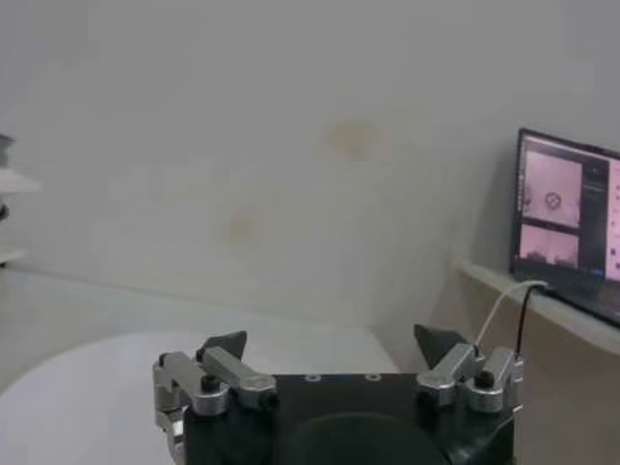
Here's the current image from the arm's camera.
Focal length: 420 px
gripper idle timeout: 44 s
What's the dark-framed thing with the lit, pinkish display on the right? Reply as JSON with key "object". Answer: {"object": "laptop"}
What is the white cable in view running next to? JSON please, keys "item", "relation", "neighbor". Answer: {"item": "white cable", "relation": "next to", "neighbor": "black cable"}
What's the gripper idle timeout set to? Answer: The gripper idle timeout is 44 s.
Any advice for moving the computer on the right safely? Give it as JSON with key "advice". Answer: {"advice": "Check the cables near it and free any that are attached, then support it from the base with both hands rather than pulling on the screen."}
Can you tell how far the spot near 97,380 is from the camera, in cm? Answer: 40.1 cm
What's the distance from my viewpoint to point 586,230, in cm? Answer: 70.3 cm
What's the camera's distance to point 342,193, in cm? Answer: 70.9 cm
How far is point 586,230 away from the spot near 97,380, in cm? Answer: 75.9 cm
